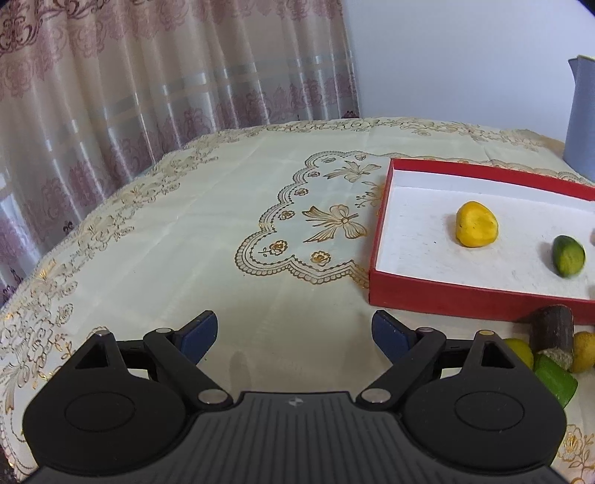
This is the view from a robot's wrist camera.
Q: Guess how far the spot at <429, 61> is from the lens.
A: About 87.5cm.
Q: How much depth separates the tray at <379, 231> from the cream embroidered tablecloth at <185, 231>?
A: About 11.4cm.
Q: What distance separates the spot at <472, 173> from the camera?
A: About 26.3cm.
